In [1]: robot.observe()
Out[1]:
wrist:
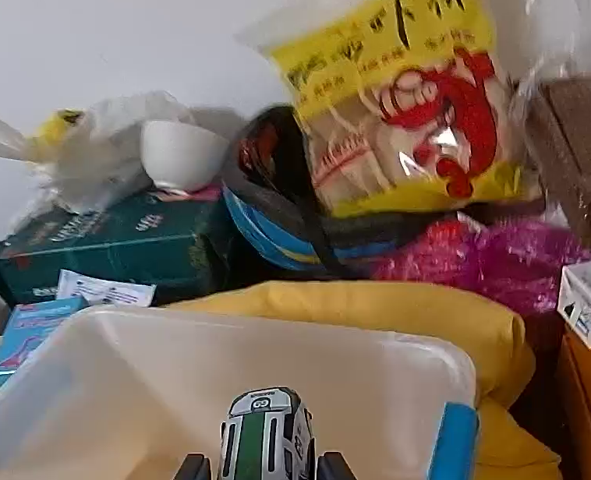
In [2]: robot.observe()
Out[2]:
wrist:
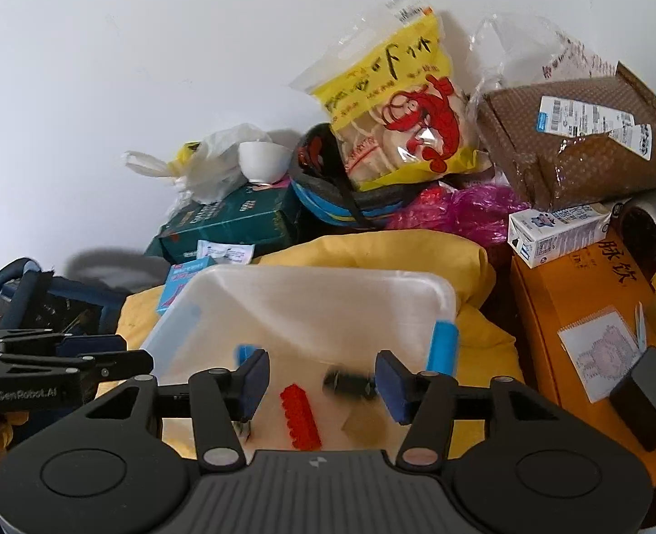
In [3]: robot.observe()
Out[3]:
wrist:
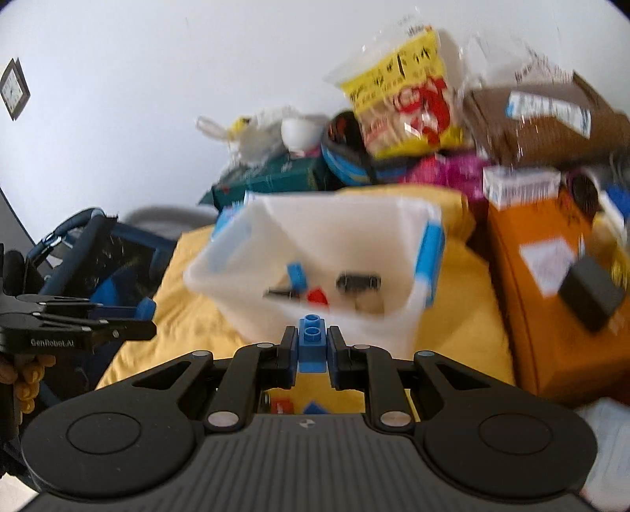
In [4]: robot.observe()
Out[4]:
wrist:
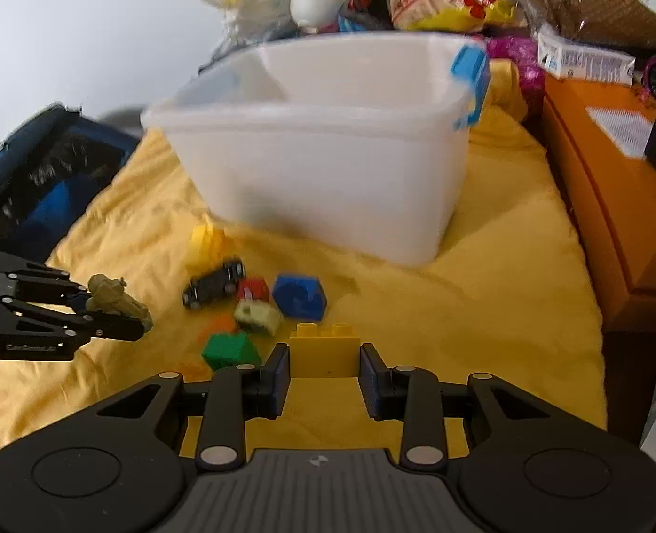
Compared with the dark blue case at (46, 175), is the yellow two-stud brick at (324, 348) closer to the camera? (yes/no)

Yes.

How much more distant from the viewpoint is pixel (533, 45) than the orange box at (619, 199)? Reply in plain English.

Roughly 7.0 in.

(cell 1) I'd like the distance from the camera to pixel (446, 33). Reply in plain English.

Maybe 19.8 in.

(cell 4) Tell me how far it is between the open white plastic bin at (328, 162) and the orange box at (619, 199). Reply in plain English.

Roughly 8.6 in.

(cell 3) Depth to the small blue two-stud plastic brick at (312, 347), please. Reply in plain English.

The depth is 5.0 in.

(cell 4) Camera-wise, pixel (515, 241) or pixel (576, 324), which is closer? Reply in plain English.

pixel (576, 324)

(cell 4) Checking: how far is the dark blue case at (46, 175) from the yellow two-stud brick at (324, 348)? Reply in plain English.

approx 31.1 in

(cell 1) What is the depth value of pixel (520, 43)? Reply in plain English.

19.6 in, roughly.

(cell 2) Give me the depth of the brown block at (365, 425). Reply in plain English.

Its depth is about 12.5 in.

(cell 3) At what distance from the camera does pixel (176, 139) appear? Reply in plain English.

It's roughly 31.4 in from the lens.

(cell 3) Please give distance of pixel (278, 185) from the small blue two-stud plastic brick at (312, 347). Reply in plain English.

Around 21.4 in.

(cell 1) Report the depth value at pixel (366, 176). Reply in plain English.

Around 21.5 in.

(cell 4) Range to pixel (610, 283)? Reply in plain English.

Around 7.8 in.

